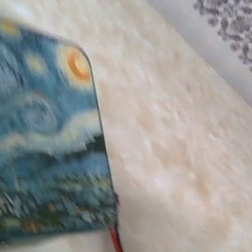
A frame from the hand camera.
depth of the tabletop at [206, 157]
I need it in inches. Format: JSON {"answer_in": 20.6}
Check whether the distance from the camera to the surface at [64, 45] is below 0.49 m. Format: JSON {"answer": true}
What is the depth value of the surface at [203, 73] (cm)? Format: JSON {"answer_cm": 60.3}
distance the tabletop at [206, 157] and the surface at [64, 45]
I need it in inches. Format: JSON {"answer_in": 11.8}
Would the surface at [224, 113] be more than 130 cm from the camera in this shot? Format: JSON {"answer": false}
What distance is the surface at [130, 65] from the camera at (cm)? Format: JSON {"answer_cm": 47.1}
